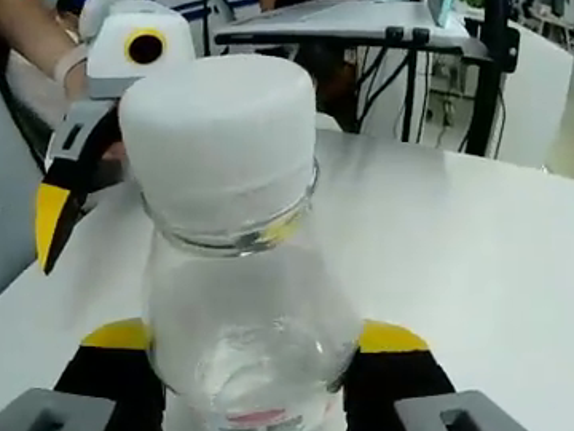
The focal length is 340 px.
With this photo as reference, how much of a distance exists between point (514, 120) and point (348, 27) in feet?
5.387

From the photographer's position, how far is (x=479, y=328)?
0.198 metres

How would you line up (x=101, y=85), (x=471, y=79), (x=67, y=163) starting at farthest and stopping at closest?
1. (x=471, y=79)
2. (x=101, y=85)
3. (x=67, y=163)

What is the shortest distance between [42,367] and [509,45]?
1.932 feet

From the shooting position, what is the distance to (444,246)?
0.259 metres

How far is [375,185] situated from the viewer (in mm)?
326

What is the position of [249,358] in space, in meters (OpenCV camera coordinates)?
(-0.008, 0.032, 0.071)

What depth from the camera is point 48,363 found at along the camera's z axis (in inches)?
6.80

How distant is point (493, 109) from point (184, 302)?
1.625ft

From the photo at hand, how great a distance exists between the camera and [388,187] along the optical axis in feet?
1.064

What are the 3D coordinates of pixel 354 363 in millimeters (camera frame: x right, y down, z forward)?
(20, 44, 91)

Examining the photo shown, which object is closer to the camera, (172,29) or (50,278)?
(172,29)

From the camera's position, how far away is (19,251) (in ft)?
0.791

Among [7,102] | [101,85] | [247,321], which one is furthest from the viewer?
[7,102]

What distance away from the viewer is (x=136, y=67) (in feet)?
0.607

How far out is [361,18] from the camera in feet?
1.062

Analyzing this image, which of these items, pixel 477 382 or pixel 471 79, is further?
pixel 471 79

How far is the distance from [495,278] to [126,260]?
0.297 metres

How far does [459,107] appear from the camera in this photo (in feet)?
7.478

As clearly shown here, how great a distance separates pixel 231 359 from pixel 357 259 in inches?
7.75

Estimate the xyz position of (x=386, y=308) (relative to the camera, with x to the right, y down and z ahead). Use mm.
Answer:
(69, 65, 219)

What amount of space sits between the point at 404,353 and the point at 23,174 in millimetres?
321

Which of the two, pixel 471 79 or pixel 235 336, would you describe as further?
pixel 471 79
